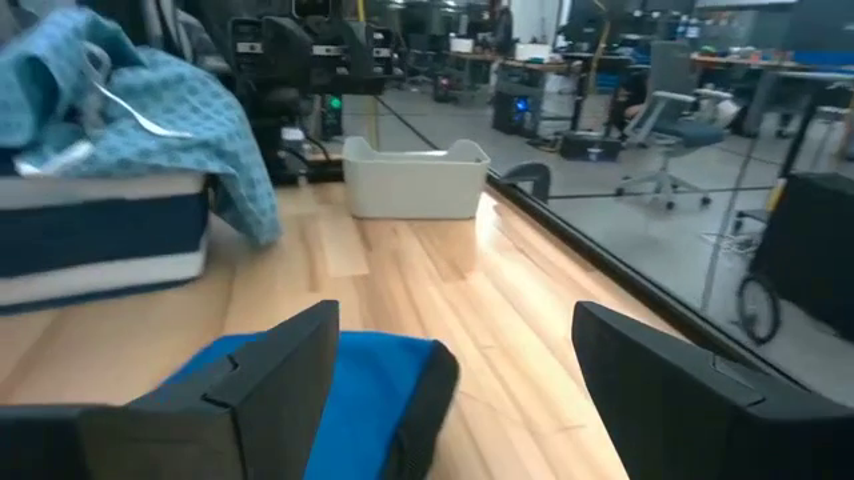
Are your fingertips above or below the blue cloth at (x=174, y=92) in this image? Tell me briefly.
The fingertips appear below the blue cloth at (x=174, y=92) in the image.
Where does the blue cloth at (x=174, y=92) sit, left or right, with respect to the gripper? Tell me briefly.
I'm going with left.
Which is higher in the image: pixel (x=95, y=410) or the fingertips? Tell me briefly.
In the image, the fingertips appear higher than pixel (x=95, y=410).
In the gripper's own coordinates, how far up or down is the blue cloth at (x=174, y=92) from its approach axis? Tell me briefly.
Just 4.8 cm up.
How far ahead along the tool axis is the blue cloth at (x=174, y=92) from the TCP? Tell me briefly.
About 30.0 cm.
